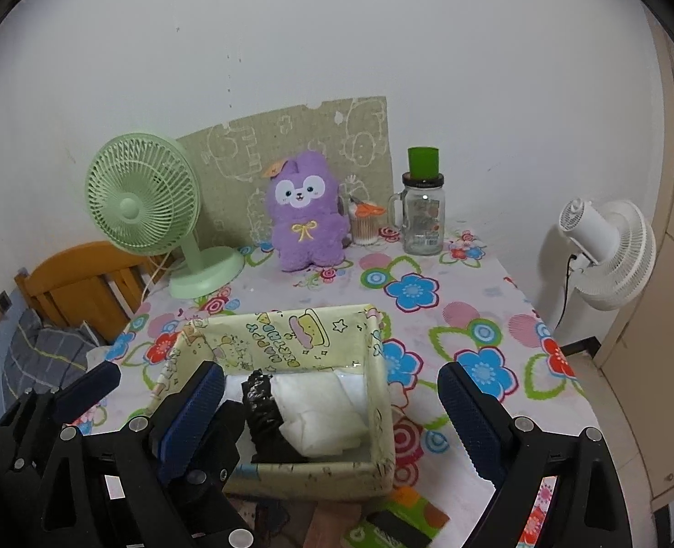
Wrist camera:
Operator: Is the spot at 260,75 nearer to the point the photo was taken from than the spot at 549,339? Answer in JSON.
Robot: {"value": false}
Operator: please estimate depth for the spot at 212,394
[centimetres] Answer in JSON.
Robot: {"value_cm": 9.0}
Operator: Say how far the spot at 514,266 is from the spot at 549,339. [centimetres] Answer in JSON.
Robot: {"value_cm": 45.4}
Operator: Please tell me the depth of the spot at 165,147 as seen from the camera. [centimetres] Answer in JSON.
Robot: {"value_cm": 31.3}
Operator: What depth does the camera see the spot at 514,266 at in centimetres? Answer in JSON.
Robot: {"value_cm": 67.4}
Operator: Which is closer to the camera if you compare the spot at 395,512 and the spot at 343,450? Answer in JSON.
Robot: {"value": "spot at 395,512"}
